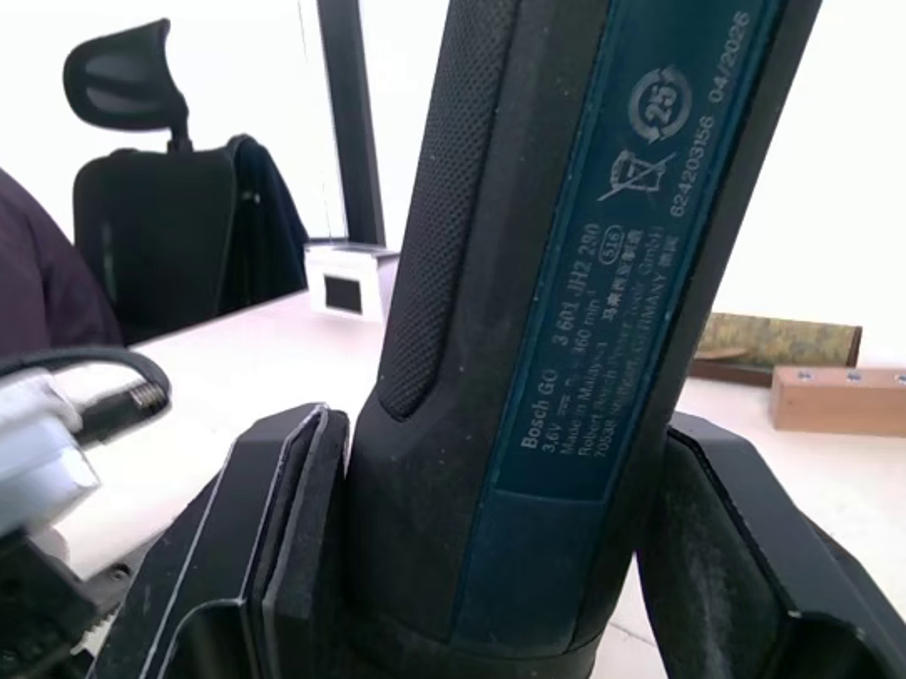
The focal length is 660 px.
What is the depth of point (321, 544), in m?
0.064
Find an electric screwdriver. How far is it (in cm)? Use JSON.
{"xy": [600, 129], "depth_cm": 5.7}
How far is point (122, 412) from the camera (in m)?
0.146
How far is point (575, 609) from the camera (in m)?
0.076
